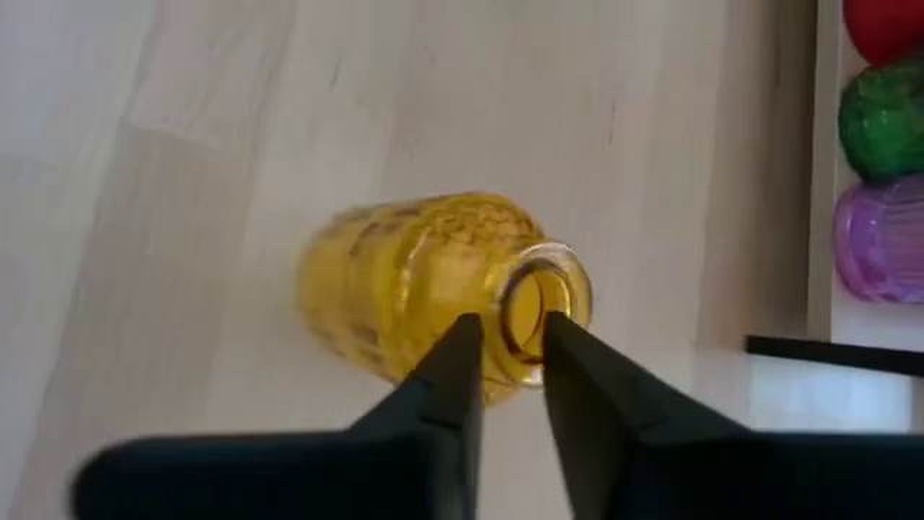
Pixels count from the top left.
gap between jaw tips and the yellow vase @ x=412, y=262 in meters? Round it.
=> 0.03 metres.
